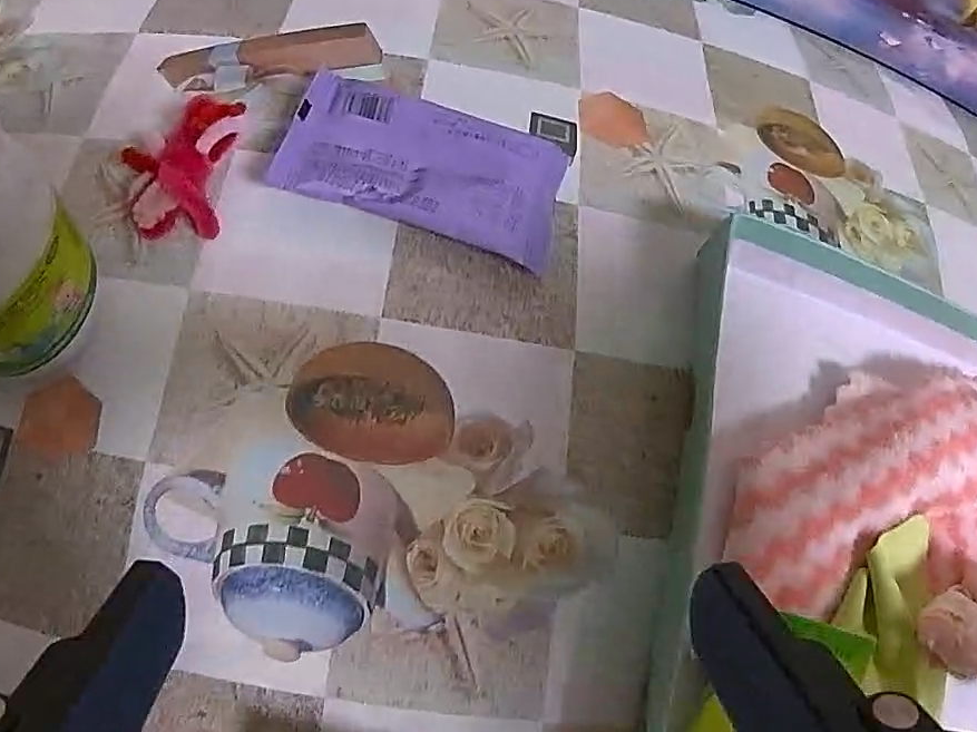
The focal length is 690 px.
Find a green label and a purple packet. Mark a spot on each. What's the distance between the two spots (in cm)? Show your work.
Green label: pixel (26, 313), depth ≈ 16.8 cm
Purple packet: pixel (426, 165), depth ≈ 23.5 cm
Difference across the image ≈ 12.6 cm
Depth difference = 23.5 - 16.8 = 6.7 cm
Total distance = √(difference across the image² + depth difference²) = √(12.6² + 6.7²) = 14.3 cm
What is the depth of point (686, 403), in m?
0.232
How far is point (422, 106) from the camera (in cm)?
24.0
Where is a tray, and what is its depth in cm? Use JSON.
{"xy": [704, 399], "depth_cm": 20.5}
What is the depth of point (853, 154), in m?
0.291
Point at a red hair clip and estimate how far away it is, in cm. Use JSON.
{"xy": [181, 165], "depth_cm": 21.5}
